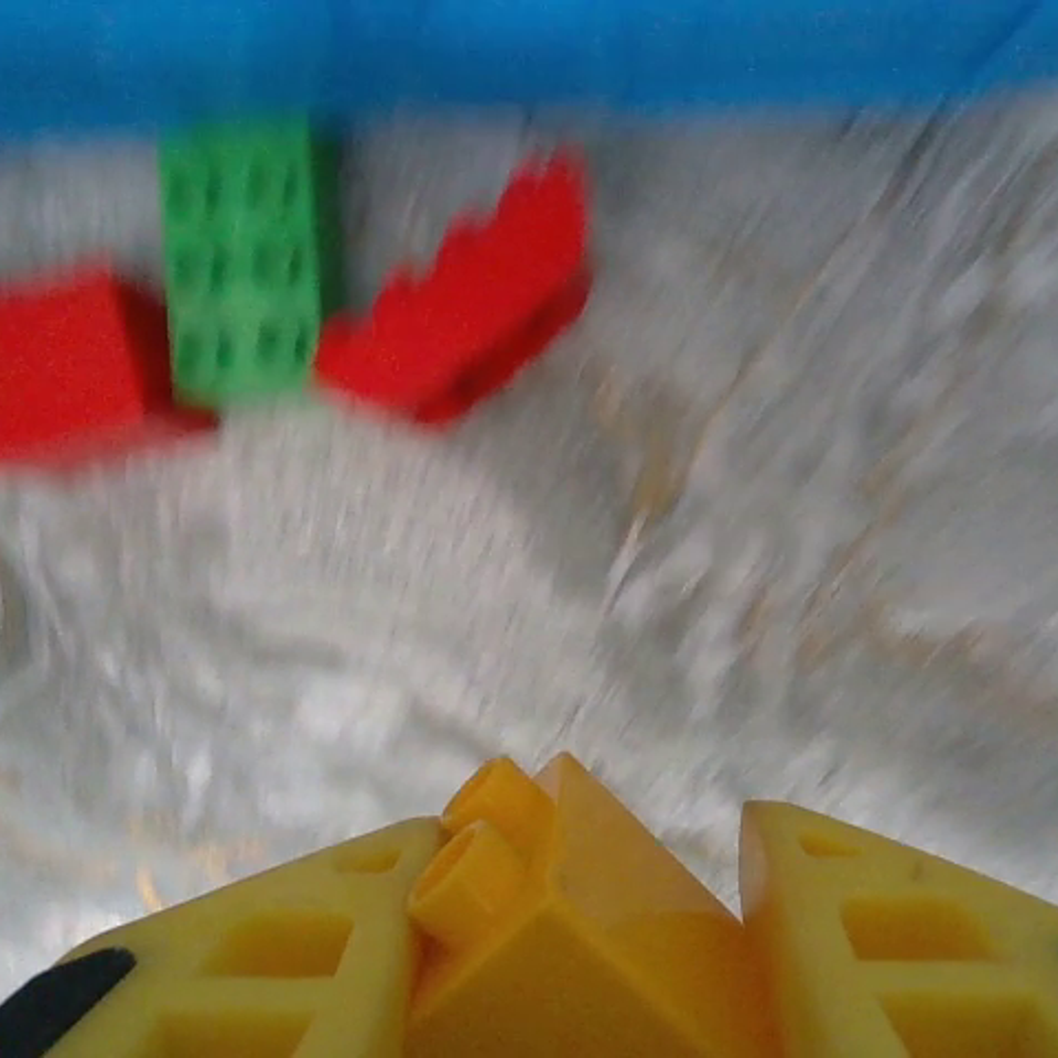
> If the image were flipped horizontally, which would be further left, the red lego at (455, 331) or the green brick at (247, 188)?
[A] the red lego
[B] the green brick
A
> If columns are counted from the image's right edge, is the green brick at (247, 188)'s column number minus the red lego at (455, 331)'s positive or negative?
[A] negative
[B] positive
B
